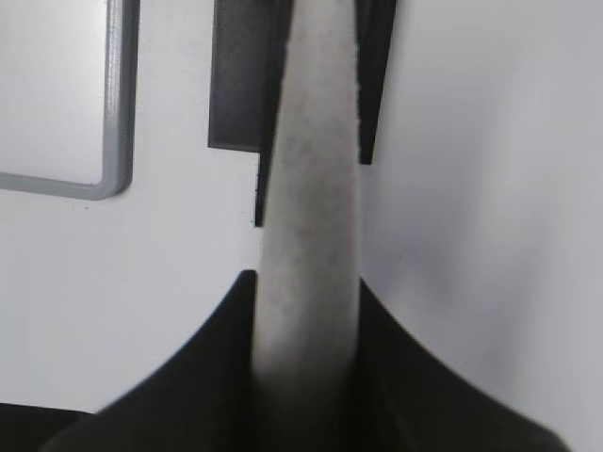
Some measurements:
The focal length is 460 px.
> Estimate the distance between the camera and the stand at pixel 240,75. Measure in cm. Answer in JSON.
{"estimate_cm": 20.7}
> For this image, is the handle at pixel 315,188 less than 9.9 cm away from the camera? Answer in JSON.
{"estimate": true}
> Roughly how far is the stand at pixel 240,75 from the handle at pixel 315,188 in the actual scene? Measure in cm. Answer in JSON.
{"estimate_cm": 15.3}
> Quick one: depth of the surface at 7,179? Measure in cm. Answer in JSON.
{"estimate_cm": 21.4}
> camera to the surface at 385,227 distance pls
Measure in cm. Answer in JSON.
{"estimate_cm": 23.5}
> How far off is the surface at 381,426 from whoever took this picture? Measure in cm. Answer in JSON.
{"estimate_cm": 6.3}
